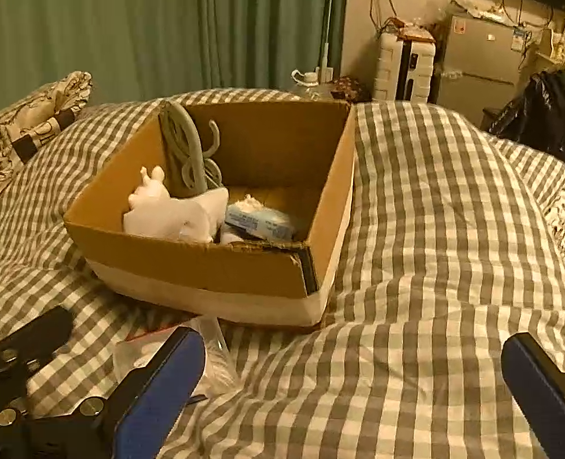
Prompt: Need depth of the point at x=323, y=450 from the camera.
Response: Depth: 15.9 cm.

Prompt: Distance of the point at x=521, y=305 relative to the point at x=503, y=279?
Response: Estimated: 2.6 cm.

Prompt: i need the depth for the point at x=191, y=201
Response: It's roughly 31.5 cm from the lens.

